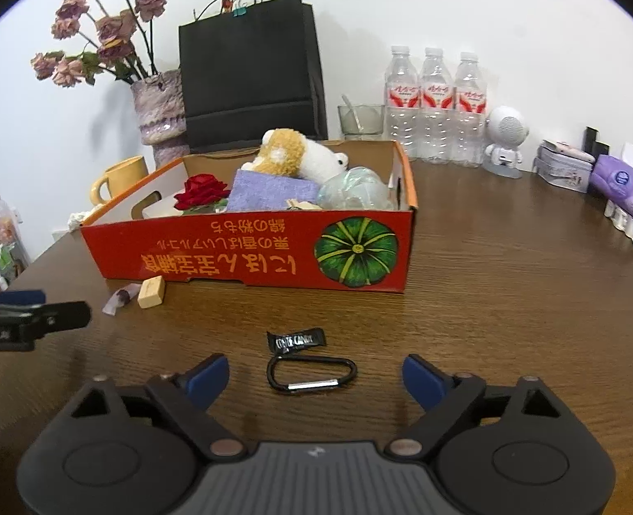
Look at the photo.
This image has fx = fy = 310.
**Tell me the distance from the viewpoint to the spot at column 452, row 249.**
The depth is 28.4 cm.

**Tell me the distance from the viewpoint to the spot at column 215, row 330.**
The depth is 21.8 cm.

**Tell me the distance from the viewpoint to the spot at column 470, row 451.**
The depth is 4.7 cm.

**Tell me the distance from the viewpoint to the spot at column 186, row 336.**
The depth is 21.4 cm.

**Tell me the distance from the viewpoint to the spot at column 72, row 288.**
The depth is 29.3 cm.

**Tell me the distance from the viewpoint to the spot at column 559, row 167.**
The depth is 43.1 cm.

